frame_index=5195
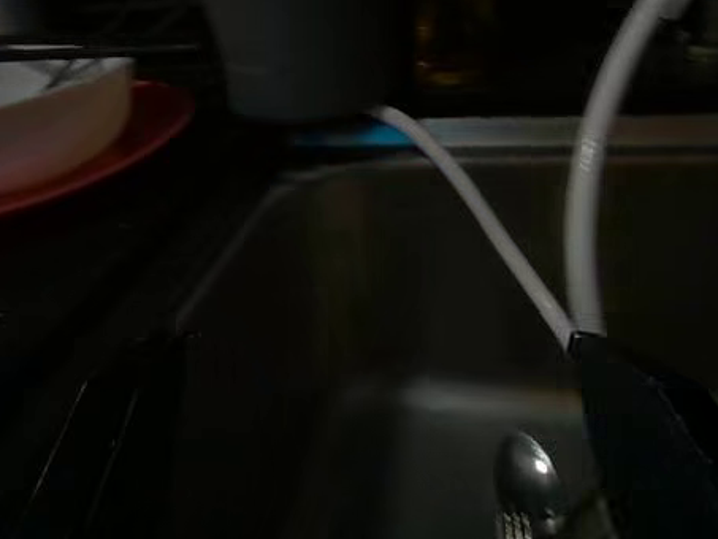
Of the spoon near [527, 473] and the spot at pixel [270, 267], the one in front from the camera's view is the spot at pixel [270, 267].
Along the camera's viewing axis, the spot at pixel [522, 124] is 15.3in out.
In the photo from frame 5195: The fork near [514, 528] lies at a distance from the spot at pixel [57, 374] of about 11.6in.
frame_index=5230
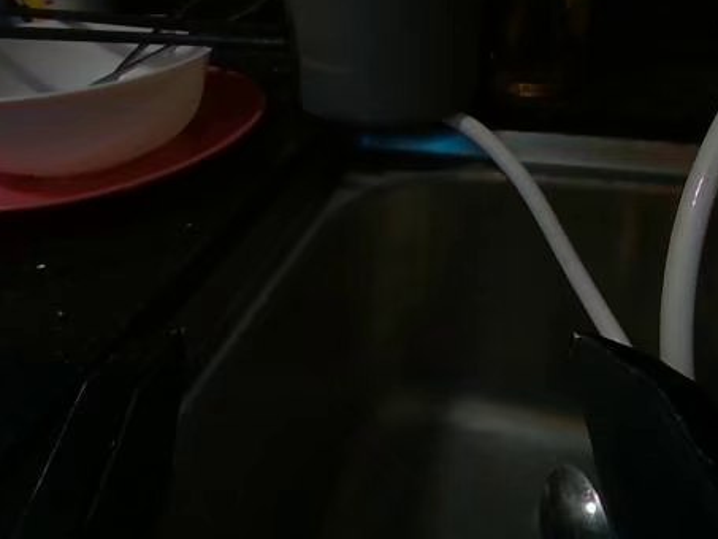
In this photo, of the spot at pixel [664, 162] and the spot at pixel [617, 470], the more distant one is the spot at pixel [664, 162].
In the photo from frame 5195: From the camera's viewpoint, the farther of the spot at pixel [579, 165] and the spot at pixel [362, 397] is the spot at pixel [362, 397].
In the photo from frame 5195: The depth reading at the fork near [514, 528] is 15.3in.
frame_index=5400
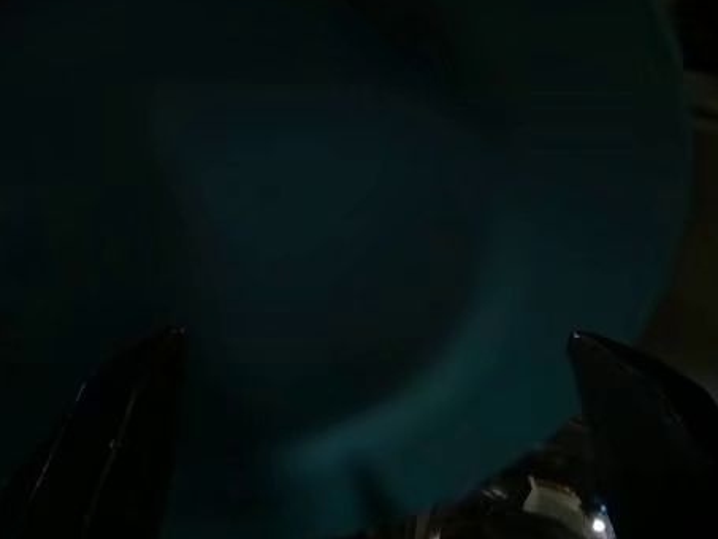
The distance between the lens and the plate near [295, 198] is 6.5in.
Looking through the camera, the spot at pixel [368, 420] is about 7.9in away.
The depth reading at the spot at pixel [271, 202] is 6.5in.
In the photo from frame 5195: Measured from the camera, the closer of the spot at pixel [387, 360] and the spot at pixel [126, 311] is the spot at pixel [126, 311].
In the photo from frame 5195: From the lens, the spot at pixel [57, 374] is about 7.8in away.
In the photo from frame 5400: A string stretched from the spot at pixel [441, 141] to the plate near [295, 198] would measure 1.6in.
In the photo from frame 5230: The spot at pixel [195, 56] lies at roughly 11.3in from the camera.
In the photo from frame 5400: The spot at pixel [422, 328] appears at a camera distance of 7.5in.
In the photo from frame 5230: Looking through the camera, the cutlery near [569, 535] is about 15.0in away.
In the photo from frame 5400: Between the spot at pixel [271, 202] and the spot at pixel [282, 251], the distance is 0.6in.
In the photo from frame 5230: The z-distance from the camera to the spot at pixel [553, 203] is 14.6in.
